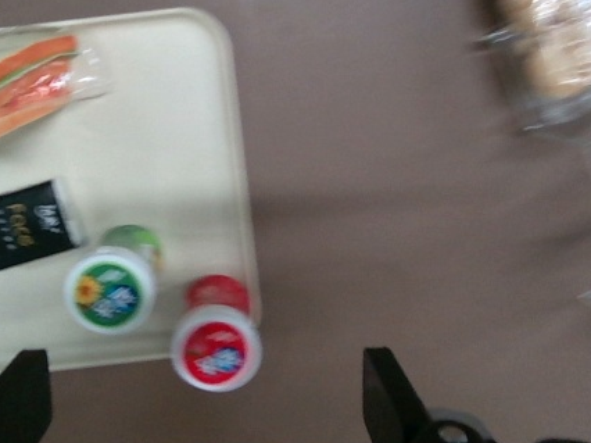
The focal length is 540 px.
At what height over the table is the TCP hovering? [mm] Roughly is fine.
266 millimeters.

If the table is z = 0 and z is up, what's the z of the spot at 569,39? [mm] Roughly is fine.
57 millimeters.

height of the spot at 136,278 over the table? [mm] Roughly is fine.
81 millimeters.

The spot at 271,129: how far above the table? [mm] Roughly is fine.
0 millimeters.

